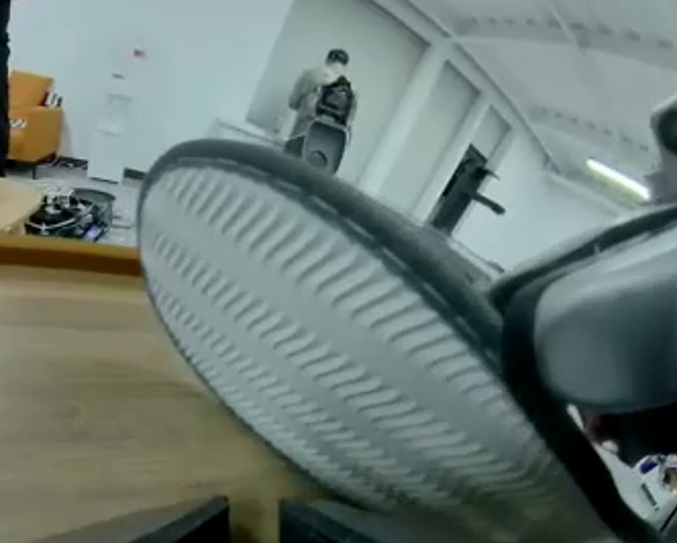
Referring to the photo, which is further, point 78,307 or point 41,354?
point 78,307

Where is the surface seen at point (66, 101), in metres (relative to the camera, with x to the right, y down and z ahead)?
(-2.096, -1.618, 1.911)

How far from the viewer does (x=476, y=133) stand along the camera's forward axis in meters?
4.22

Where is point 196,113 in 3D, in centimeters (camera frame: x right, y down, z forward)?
(-115.5, -147.0, 253.2)

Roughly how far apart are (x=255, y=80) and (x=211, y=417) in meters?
3.18

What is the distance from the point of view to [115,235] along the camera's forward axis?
144.9 centimetres

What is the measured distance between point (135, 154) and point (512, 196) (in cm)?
471.9

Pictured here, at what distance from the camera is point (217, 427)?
112mm

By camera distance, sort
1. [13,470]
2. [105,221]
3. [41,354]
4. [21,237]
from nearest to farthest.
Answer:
[13,470], [41,354], [21,237], [105,221]

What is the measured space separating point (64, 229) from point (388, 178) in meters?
3.48

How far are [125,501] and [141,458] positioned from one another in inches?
0.71

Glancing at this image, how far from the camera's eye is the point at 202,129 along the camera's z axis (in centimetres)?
263.1

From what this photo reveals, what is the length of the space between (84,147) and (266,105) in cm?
168.8

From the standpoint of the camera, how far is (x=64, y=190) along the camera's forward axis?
1.26m

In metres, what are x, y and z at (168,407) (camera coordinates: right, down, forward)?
(-0.071, 0.056, 0.107)

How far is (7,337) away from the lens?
84 mm

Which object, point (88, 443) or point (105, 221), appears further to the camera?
point (105, 221)

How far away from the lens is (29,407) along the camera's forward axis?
7.0 centimetres

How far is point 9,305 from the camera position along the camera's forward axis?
0.10 metres

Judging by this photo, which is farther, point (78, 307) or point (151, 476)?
point (78, 307)

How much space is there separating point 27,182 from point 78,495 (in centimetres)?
261.4

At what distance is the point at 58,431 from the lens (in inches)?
2.79

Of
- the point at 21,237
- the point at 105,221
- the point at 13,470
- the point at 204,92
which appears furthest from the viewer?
the point at 204,92
